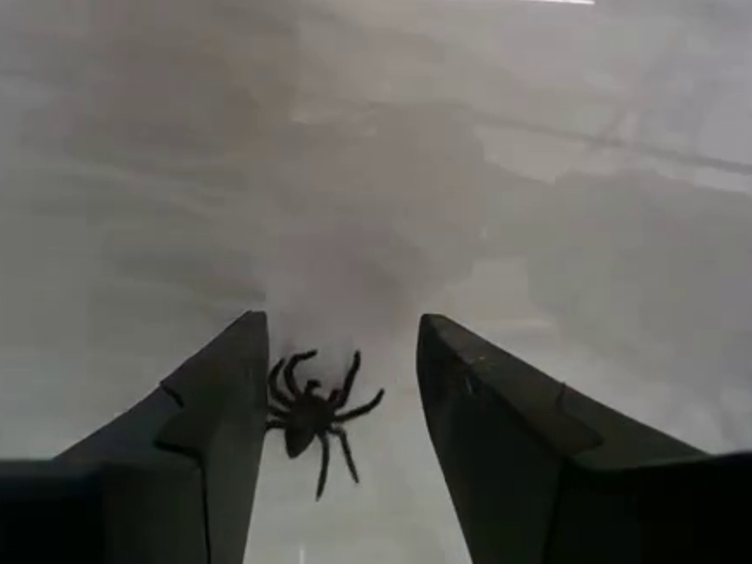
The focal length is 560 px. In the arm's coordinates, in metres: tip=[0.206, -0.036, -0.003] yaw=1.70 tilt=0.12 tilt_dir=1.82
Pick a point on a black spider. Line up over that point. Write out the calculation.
Black spider: at (316, 407)
Spot straight below the gripper: (350, 335)
Error right in the picture ≈ -0.007 m
Error up in the picture ≈ -0.015 m
Picture right, in the arm's axes = (cos(yaw), sin(yaw)) = (cos(1.70), sin(1.70)) = (-0.129, 0.992)
Picture up, in the arm's axes = (-sin(yaw), cos(yaw)) = (-0.992, -0.129)
Move = error right · picture right + error up · picture up = -0.007 · (-0.129, 0.992) + (-0.015) · (-0.992, -0.129) = (0.016, -0.005) m
Target = tip + move = (0.206, -0.036) + (0.016, -0.005) = (0.222, -0.041) m
Distance to move = √(0.016² + (-0.005)²) = 0.017 m
Already lined up (within 0.02 m)? 0.017 < 0.02, so yes
